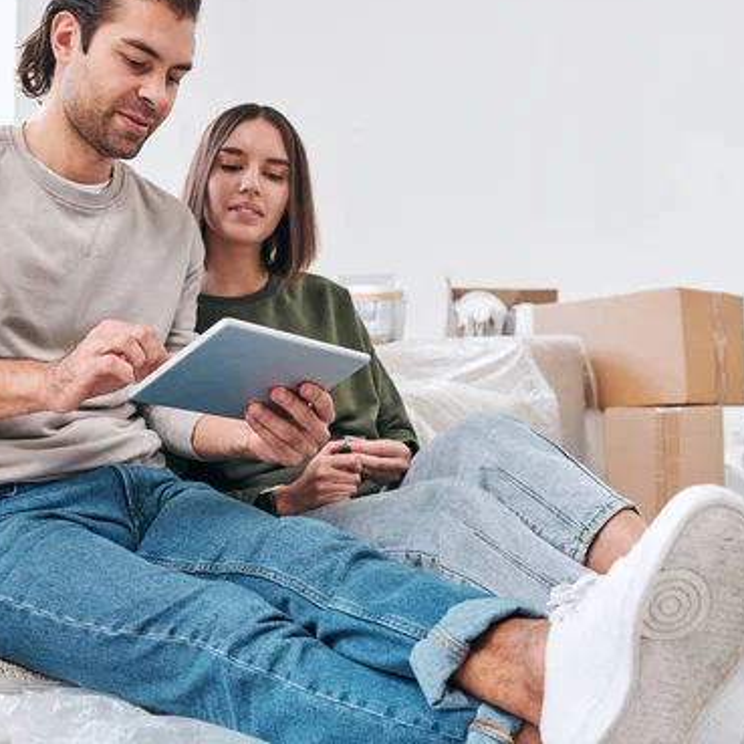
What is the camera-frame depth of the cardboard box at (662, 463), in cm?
244.3
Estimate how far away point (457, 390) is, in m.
2.37
